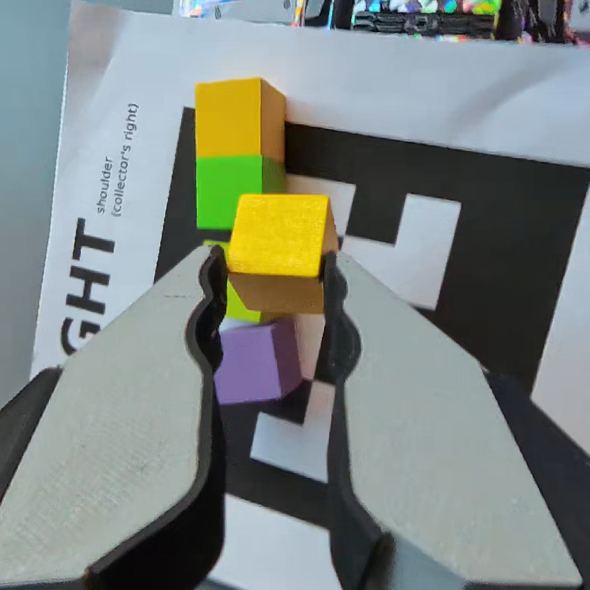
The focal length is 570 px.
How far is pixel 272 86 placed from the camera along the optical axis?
20.3cm

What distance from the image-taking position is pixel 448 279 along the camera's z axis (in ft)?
0.665

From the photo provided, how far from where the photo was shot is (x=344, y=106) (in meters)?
0.210

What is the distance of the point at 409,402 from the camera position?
8.9cm

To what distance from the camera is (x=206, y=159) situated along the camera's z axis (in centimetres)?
20.0

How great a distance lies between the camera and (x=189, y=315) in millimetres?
107

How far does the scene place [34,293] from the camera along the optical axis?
0.255 m

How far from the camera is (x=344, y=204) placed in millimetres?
212

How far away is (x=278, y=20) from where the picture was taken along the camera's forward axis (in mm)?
217
